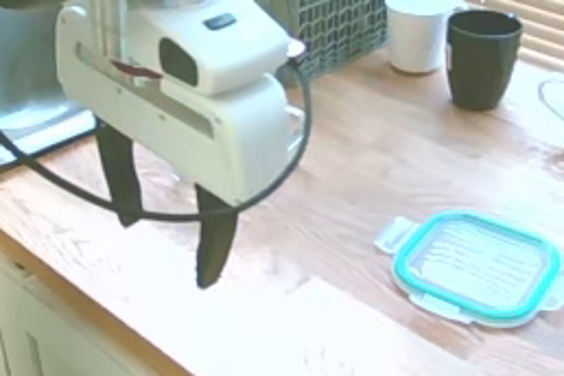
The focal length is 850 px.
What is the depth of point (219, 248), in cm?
58.0
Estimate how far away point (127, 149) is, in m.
0.610
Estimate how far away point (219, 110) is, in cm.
48.0
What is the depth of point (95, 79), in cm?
57.8
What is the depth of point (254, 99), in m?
0.486
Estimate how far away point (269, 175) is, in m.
0.506
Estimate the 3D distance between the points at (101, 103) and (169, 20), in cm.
13.1
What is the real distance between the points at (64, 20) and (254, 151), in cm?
18.2
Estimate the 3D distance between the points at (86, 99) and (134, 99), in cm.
6.0
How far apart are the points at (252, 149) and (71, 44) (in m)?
0.175
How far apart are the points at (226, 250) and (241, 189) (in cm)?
9.9
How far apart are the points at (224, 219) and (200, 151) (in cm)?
6.2
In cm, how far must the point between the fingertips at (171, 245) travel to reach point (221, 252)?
5.6
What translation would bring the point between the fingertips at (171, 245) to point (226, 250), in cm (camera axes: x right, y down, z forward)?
4.3, -0.2, -3.6
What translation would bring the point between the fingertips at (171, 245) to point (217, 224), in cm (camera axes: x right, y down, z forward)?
4.0, -2.3, -6.6
